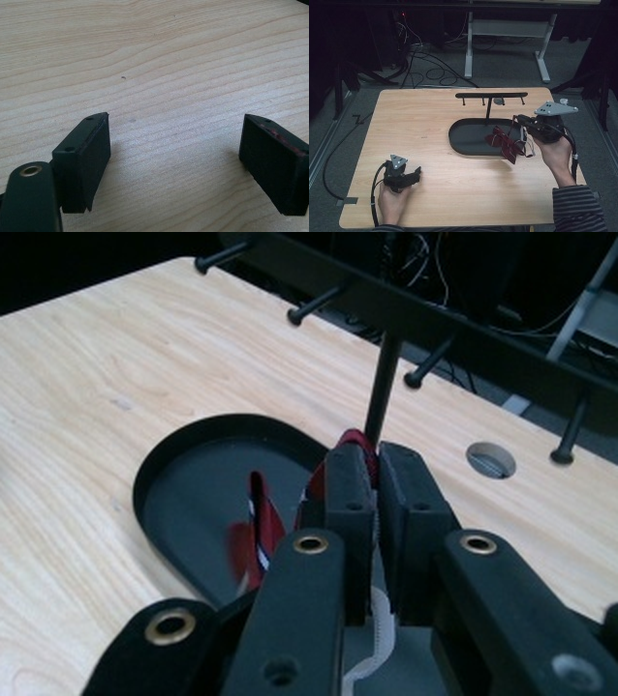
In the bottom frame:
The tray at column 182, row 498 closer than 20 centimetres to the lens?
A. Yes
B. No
B.
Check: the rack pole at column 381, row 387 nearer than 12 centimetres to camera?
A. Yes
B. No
B.
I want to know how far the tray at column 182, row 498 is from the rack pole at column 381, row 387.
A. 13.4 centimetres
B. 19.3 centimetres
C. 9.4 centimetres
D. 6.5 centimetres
B.
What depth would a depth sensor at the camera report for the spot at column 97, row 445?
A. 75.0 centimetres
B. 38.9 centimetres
B.
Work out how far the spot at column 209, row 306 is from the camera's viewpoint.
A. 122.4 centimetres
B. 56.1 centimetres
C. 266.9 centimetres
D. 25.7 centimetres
B.
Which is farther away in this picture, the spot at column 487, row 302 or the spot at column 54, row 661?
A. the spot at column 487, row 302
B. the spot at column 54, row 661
A.
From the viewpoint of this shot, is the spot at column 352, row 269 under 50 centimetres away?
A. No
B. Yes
B.
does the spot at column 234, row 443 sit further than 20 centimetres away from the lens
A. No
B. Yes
B.
